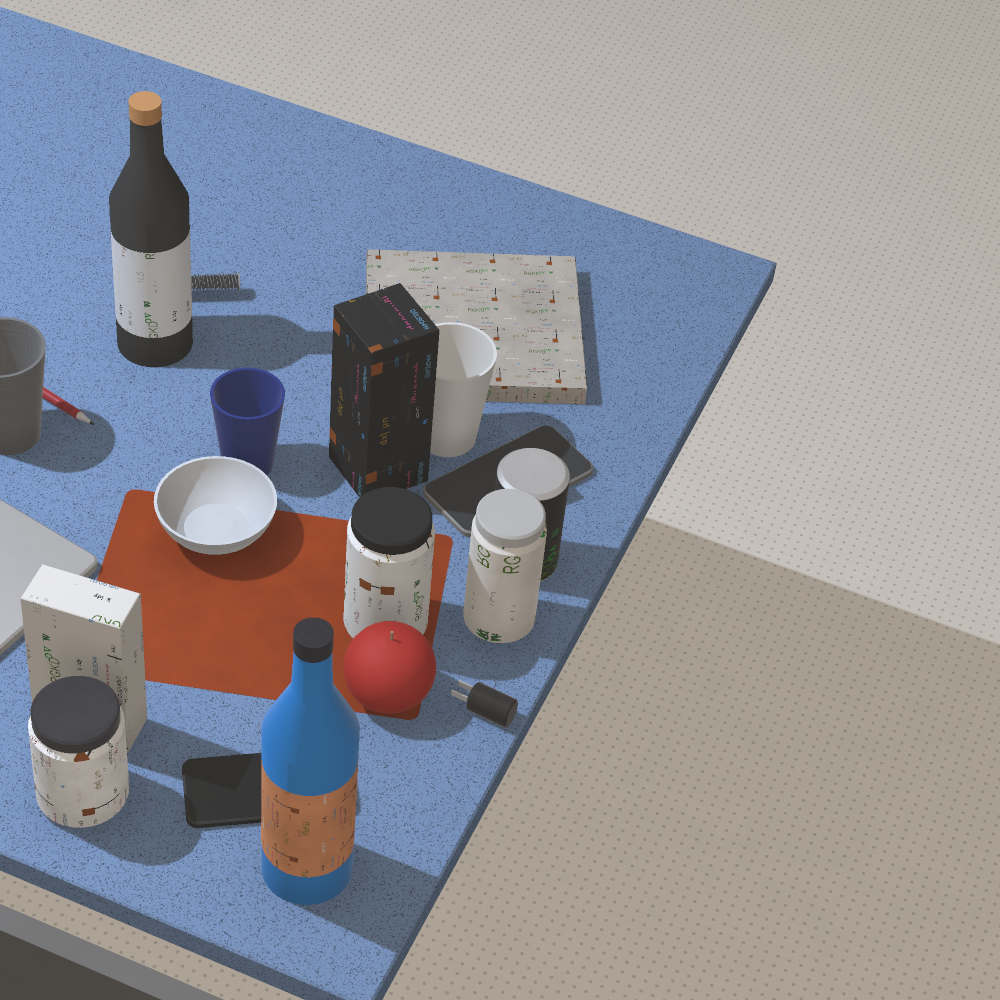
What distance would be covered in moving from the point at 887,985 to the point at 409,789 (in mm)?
1182

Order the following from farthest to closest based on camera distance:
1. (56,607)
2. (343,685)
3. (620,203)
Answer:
(620,203) → (343,685) → (56,607)

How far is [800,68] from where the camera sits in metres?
4.332

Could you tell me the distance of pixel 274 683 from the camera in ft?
6.800

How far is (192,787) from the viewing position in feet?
6.490

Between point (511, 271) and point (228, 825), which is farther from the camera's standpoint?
point (511, 271)

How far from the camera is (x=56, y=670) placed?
195.6 centimetres

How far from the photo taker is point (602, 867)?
120.57 inches

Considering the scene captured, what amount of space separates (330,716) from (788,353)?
7.018 ft

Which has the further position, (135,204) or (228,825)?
(135,204)

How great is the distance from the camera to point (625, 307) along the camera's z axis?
245.7 cm

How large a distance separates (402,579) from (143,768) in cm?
27.5

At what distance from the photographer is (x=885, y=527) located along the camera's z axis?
11.582ft

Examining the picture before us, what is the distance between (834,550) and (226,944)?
5.849 ft

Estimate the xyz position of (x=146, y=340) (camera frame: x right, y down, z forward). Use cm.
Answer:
(-35.1, -15.8, 231.4)

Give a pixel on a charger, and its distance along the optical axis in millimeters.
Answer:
[488, 703], 2044 millimeters

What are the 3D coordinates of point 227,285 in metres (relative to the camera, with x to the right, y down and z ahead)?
(-0.281, -0.221, 2.402)

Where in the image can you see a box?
[86, 638]

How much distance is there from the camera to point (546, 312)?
7.895 feet
